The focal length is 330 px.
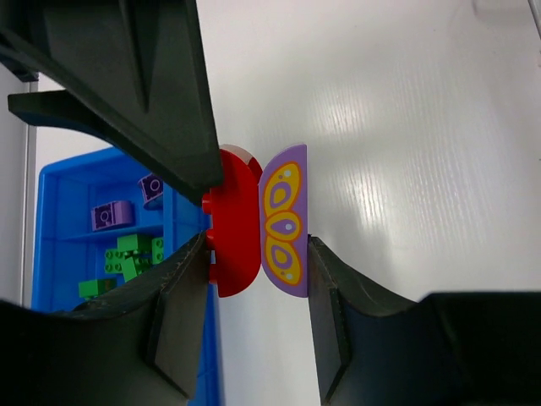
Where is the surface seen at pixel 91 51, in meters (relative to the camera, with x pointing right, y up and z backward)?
(-0.063, 0.053, -0.114)

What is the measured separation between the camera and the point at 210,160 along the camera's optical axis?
0.394ft

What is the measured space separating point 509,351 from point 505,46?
1.299 ft

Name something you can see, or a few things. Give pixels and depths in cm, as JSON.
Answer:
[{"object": "red studded plastic brick", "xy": [232, 229], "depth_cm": 13.5}, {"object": "bright-blue compartmented plastic tray", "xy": [63, 212], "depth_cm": 42.2}, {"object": "white worktop", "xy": [406, 127], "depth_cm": 34.4}]

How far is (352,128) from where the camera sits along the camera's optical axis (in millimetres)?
364

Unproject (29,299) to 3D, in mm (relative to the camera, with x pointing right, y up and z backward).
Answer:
(-382, -149, -513)

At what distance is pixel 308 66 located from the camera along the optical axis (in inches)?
15.52

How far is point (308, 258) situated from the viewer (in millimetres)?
133

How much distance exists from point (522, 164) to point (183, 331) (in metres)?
0.335

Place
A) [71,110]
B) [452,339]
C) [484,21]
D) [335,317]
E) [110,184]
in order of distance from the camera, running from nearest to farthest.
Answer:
[452,339] → [335,317] → [71,110] → [484,21] → [110,184]

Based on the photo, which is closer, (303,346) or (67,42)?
(67,42)

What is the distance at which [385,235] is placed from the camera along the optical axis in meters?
0.335

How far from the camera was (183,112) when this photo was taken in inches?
4.67

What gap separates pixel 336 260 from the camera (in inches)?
4.39

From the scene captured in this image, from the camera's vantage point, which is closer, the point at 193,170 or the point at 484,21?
the point at 193,170

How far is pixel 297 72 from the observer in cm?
39.9

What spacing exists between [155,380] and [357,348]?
4.8 centimetres

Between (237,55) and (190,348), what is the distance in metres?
0.406
